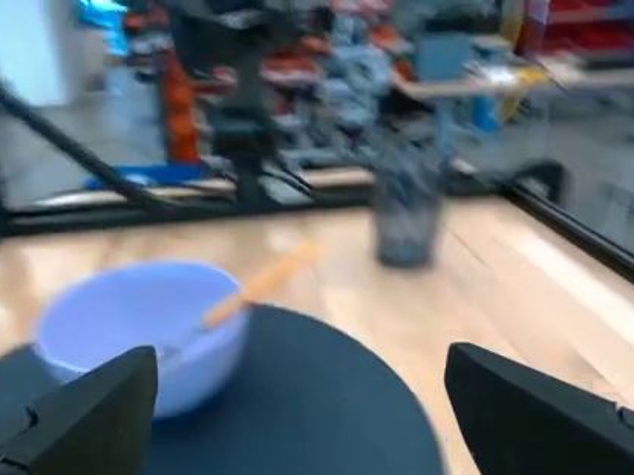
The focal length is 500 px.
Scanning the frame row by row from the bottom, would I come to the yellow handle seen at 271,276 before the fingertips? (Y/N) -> N.
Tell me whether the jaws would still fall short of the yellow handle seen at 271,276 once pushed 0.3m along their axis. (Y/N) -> N.
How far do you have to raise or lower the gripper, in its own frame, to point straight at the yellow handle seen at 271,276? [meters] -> Down by 0.07m.
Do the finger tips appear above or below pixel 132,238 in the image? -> Below.
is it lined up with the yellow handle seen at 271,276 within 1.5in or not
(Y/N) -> N.
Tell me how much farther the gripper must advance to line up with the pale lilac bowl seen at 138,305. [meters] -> 0.28m.
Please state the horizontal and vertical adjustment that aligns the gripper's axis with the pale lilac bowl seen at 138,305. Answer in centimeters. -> Left by 11cm, then down by 11cm.
